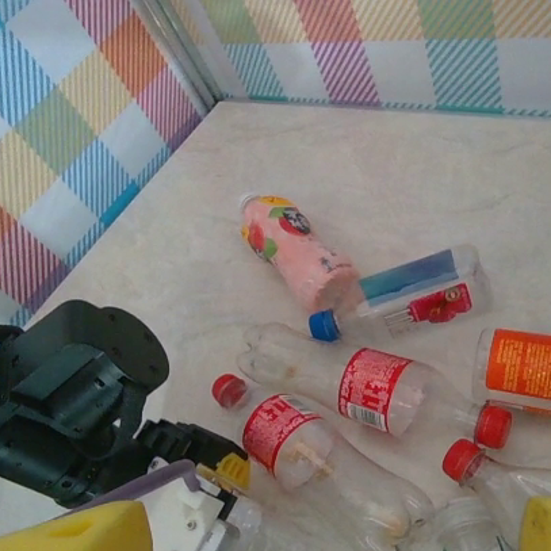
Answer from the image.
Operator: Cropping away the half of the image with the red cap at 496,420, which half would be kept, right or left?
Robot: left
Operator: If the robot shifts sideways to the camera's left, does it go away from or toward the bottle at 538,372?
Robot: away from
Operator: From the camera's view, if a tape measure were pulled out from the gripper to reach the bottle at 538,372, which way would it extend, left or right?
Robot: right
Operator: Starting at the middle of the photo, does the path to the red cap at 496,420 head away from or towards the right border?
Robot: towards
